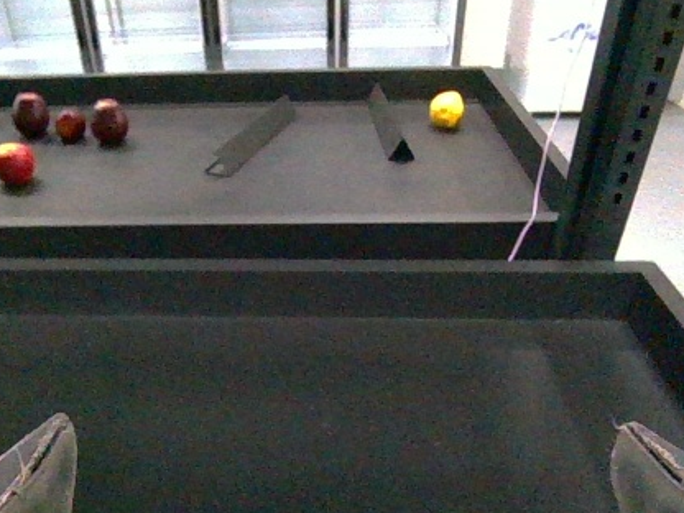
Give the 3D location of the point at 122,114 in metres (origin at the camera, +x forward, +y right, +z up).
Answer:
(1.285, -0.436, 0.282)

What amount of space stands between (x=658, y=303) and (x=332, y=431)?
0.389 metres

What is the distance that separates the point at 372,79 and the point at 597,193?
2.768ft

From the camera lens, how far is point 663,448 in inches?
3.64

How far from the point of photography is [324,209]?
105.1cm

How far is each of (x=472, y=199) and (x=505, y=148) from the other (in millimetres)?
250

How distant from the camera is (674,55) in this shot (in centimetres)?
69.6

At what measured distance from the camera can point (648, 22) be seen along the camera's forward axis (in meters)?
0.687

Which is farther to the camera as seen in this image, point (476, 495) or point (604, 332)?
point (604, 332)

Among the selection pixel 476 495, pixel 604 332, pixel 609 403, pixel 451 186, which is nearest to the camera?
pixel 476 495

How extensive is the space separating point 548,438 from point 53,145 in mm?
1094

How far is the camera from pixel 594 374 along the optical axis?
0.736m

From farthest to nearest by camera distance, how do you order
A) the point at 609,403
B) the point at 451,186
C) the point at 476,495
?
1. the point at 451,186
2. the point at 609,403
3. the point at 476,495

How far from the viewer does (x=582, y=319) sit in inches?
32.41

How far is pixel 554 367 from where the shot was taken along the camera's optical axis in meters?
0.742

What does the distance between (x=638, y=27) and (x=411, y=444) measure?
480 millimetres

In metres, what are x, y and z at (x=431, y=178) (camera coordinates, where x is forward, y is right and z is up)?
(1.156, 0.152, 0.133)

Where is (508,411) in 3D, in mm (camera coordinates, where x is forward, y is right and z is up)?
(679, 171, -160)

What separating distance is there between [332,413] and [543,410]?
217mm

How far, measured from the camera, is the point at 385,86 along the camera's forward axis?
153.9cm

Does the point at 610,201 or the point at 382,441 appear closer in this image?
the point at 382,441

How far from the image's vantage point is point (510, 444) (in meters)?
0.640

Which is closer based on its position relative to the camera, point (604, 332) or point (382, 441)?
point (382, 441)
